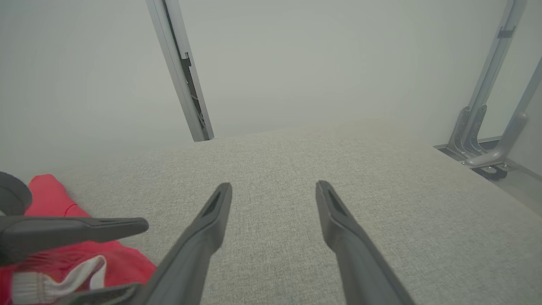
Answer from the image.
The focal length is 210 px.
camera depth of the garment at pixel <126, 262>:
151 mm.
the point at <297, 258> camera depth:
178 mm.
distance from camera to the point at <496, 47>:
625 mm.
